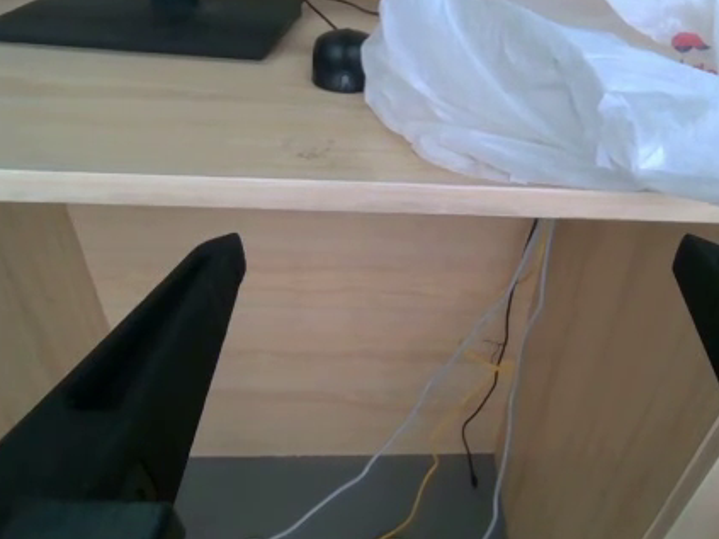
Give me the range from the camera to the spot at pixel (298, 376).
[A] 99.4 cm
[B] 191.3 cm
A
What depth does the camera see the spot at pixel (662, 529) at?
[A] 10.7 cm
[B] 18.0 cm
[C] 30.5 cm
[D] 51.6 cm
D
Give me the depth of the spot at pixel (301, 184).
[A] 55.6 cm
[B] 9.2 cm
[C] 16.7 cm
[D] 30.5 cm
D
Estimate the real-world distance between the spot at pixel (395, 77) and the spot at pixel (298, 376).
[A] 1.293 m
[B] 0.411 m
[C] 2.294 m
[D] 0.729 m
D
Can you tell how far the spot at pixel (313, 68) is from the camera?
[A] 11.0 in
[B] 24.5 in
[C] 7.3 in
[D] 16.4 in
D
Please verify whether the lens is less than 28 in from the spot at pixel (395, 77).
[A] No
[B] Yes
B
